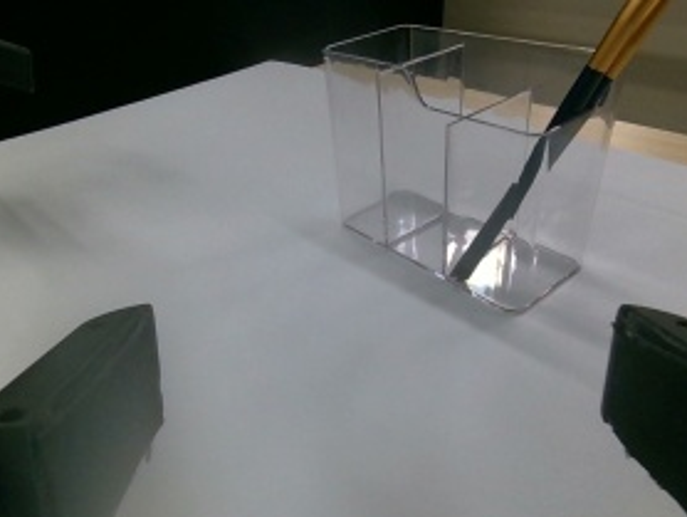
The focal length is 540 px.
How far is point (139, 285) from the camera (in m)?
0.292
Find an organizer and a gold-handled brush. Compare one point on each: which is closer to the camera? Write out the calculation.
Organizer: pixel (446, 95), depth ≈ 27.3 cm
Gold-handled brush: pixel (581, 105), depth ≈ 20.2 cm
Compare the depths: 20.2 < 27.3
Closer: gold-handled brush
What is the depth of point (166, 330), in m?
0.259
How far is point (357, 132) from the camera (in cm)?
27.0
